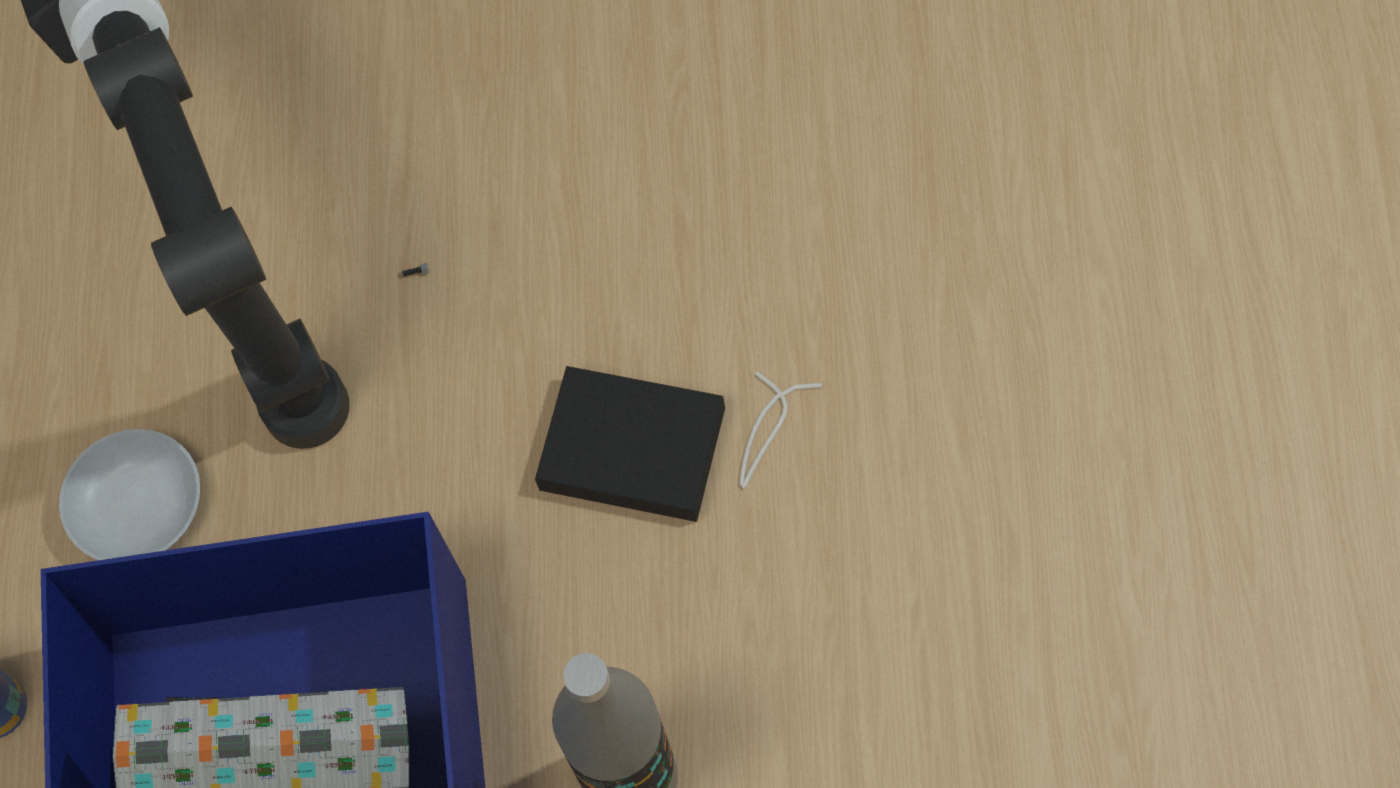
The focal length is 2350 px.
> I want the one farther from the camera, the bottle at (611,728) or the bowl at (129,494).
bowl
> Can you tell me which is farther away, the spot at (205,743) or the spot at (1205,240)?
spot at (1205,240)
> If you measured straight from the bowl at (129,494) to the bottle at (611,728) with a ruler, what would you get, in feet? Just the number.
1.8
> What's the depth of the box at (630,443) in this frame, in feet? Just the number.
6.4
